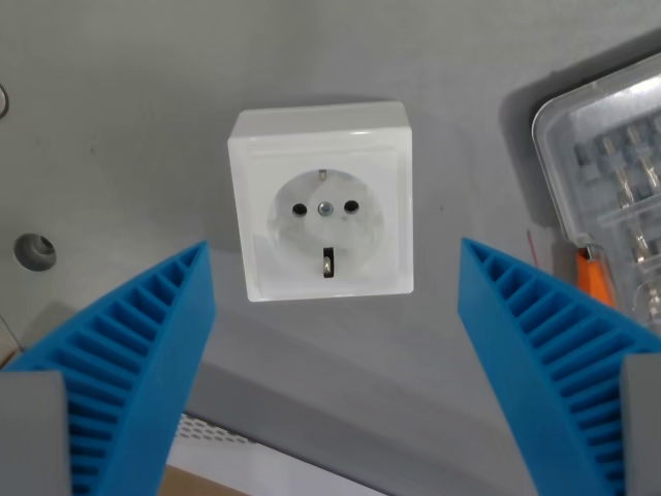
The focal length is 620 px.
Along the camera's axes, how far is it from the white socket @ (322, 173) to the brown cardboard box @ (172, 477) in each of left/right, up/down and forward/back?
65 mm to the left, 124 mm down, 46 mm forward
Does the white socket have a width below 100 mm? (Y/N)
Y
